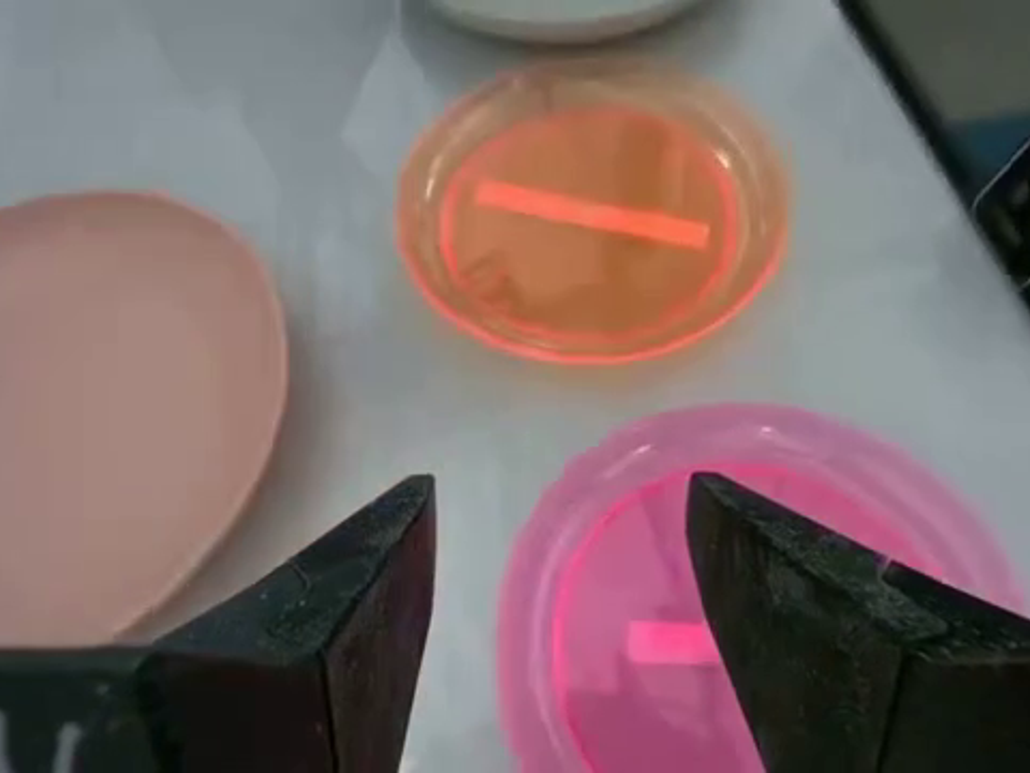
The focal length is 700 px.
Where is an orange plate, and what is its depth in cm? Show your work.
Position in the image: (593, 196)
Edge pixels: (398, 211), (786, 211)
Apparent span = 786 − 398 = 388 px
Physical span ≈ 16.3 cm
Distance from the camera = focal length × physical span / apparent span = 700 × 16.3 / 388 = 29.4 cm
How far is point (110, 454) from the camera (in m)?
0.263
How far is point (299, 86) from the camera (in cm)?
34.9
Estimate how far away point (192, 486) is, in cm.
25.5
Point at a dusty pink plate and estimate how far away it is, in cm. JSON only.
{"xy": [50, 366], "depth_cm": 28.3}
